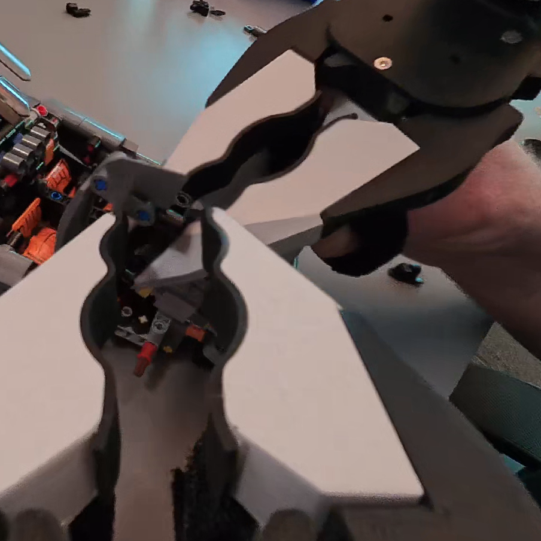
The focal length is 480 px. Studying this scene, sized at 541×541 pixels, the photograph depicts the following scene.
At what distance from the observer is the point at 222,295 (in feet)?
0.332

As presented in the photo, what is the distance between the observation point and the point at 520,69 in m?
0.178

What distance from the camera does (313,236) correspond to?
0.545ft

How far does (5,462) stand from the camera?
60 mm

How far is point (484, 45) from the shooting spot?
0.601ft
